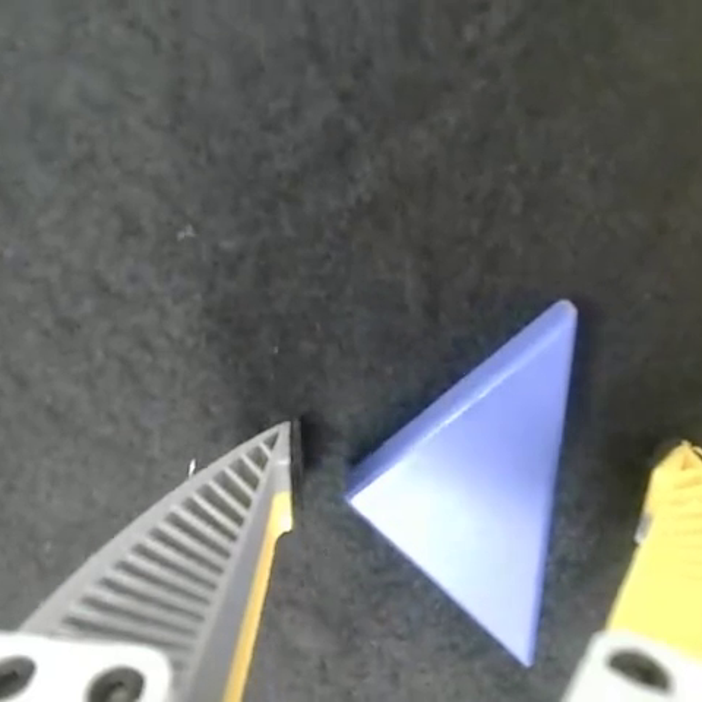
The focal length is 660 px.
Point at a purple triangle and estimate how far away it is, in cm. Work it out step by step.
Position in the image: (480, 484)
Edge pixels: (363, 459), (555, 484)
Size in pixels = sqrt((555 - 363)^2 + (484 - 459)^2) = 194 px
True size: about 3.4 cm
Distance = focal length * true size / size in pixels = 660 * 3.4 / 194 = 11.6 cm
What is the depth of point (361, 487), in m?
0.12
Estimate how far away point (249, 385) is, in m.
0.12
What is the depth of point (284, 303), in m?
0.11
